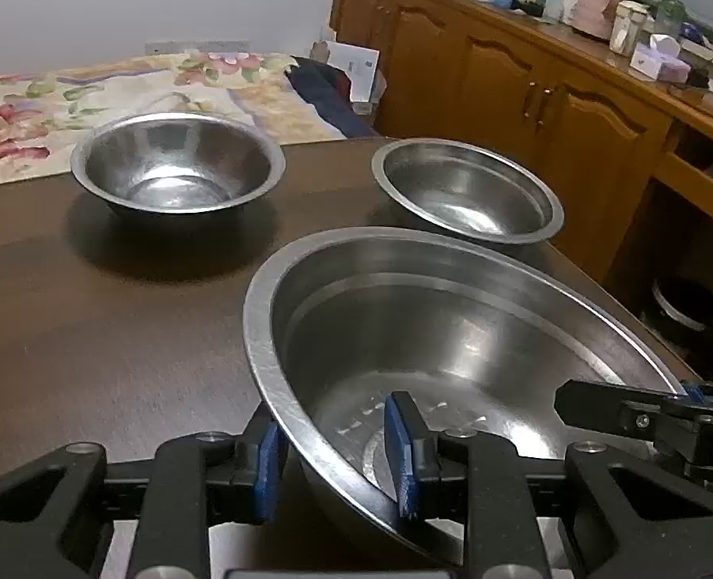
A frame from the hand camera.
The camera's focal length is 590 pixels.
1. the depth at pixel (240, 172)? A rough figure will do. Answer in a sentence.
Pixel (240, 172) lies at roughly 0.39 meters from the camera.
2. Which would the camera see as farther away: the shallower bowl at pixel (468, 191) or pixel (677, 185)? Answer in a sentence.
For the shallower bowl at pixel (468, 191) versus pixel (677, 185), the deeper object is pixel (677, 185).
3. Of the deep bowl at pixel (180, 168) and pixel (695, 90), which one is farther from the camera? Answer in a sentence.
Depth comparison of pixel (695, 90) and the deep bowl at pixel (180, 168): the farther is pixel (695, 90).
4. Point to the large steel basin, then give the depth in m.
(464, 342), 0.25 meters
